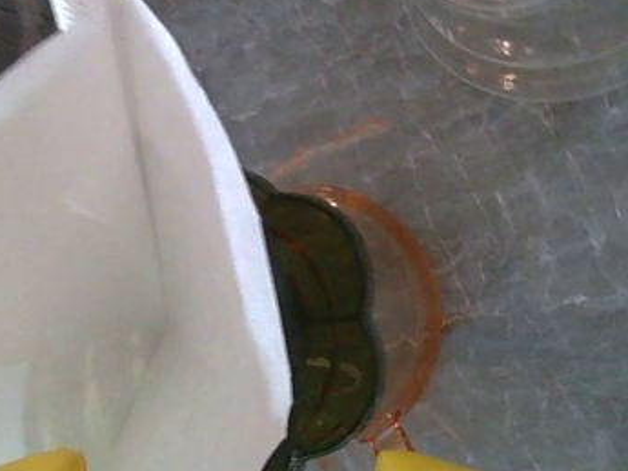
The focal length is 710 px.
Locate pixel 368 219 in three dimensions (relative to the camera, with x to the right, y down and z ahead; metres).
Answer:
(0.021, -0.007, 0.284)

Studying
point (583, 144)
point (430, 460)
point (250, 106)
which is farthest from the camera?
point (250, 106)

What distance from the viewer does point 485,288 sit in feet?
0.90

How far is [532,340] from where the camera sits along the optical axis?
268 millimetres

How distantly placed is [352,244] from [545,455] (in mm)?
125

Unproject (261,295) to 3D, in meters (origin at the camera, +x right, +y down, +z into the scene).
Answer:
(-0.009, 0.010, 0.121)

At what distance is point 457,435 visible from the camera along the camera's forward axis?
10.90 inches

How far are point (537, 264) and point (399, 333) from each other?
0.186 feet

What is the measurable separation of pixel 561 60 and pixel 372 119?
0.07 metres

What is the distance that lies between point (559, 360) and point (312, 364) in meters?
0.11

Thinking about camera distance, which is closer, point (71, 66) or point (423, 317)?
point (71, 66)

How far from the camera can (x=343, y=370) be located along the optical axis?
197 mm

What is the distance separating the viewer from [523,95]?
0.887 ft

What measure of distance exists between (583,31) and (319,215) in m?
0.13

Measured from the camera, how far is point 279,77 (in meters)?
0.31

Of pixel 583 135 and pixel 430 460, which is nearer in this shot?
pixel 430 460

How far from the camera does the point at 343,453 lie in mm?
293

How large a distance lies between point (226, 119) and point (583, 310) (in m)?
0.16

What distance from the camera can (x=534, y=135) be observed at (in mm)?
270

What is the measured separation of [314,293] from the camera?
20.0cm

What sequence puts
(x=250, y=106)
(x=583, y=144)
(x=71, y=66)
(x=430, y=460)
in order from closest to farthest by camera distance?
(x=430, y=460)
(x=71, y=66)
(x=583, y=144)
(x=250, y=106)

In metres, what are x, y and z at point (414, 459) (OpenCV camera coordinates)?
(0.012, 0.027, 0.089)
